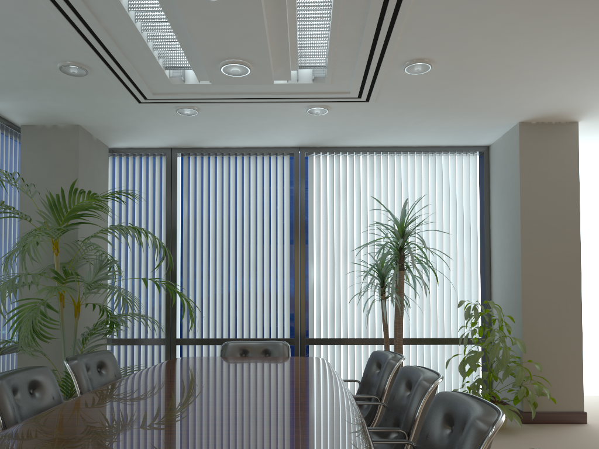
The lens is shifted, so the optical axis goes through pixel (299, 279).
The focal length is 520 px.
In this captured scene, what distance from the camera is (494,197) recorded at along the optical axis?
5.92 m

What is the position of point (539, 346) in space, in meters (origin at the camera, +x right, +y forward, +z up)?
(2.41, 5.17, -0.68)

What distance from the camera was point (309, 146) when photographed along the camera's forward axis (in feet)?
20.0

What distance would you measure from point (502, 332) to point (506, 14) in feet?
9.38

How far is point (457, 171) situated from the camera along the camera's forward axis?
6.21 meters

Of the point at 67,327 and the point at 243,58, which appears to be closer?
the point at 243,58

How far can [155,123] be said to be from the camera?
5.26 metres

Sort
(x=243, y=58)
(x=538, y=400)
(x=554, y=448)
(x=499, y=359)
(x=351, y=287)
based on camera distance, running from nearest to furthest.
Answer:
1. (x=243, y=58)
2. (x=554, y=448)
3. (x=499, y=359)
4. (x=538, y=400)
5. (x=351, y=287)

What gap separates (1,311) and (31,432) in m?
2.03

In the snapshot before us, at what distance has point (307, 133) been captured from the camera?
5.58m

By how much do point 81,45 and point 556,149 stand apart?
445 centimetres

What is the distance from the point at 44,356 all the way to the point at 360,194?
12.8 feet

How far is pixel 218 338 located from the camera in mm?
6074

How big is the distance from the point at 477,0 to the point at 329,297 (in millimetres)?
3702

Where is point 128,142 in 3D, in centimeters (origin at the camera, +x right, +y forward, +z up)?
(-195, 590, 157)

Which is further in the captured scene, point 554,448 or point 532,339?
point 532,339

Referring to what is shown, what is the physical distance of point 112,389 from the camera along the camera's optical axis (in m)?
2.96

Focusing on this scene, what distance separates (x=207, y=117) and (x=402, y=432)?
3.71 metres

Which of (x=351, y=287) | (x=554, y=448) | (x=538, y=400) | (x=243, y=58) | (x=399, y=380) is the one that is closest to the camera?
(x=399, y=380)

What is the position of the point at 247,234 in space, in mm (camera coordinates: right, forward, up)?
(-628, 6183, 535)

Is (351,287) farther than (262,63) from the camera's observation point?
Yes

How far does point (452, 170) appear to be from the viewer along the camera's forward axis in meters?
6.20

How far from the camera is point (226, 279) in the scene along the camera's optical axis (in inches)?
243
